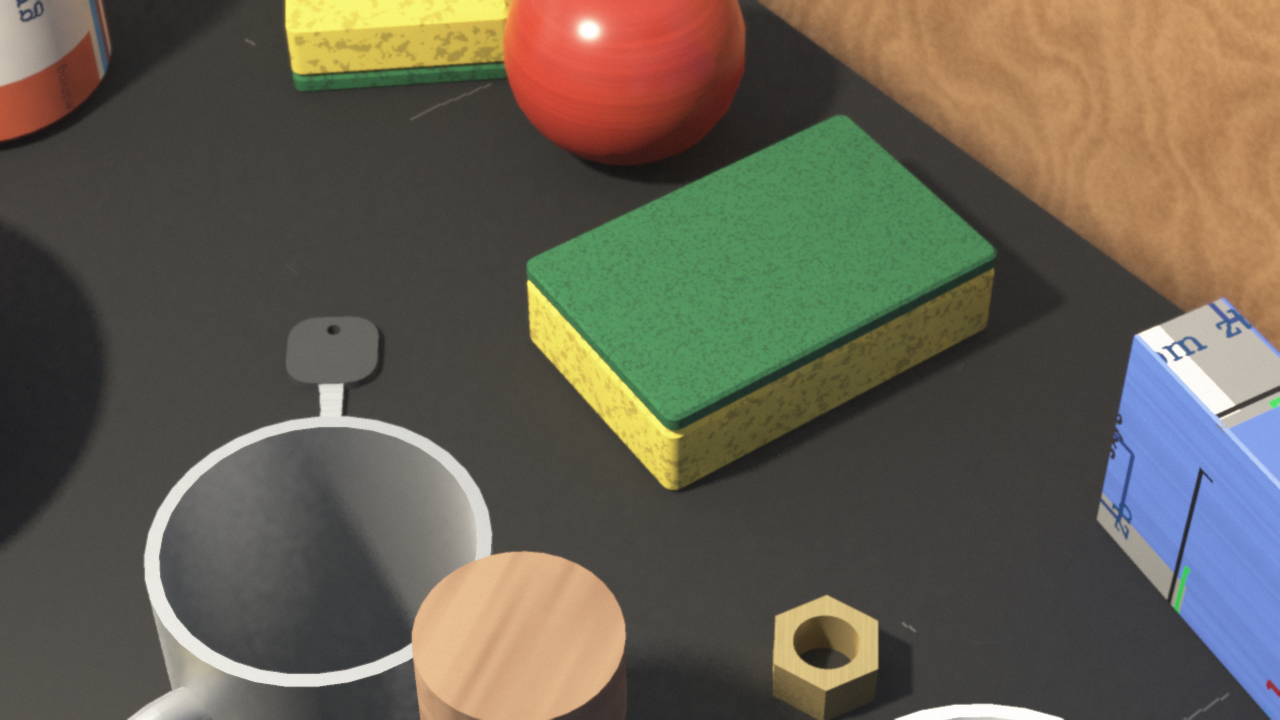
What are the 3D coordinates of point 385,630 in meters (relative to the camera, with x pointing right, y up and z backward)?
(-0.060, -0.064, -0.581)

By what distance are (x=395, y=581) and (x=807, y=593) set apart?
12.5 centimetres

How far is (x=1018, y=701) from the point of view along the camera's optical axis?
61.7 cm

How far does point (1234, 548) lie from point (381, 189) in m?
0.286

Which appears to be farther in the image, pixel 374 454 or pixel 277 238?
pixel 277 238

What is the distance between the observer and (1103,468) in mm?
669

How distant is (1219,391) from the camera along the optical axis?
1.937 feet

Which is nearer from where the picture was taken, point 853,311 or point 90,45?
point 853,311

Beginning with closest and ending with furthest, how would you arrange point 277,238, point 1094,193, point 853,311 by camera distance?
point 853,311 < point 277,238 < point 1094,193

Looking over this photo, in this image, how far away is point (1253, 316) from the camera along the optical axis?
1106 millimetres

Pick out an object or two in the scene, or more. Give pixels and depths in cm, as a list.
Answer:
- nut (834, 634): 62.3 cm

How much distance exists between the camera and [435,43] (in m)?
0.768

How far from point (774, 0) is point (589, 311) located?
652 millimetres

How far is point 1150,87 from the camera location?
108.7 cm

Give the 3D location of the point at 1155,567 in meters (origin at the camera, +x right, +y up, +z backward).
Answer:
(0.133, -0.054, -0.637)

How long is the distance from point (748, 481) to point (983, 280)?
89mm

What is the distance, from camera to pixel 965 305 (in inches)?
27.13

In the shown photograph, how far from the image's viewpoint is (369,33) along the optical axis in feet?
2.503
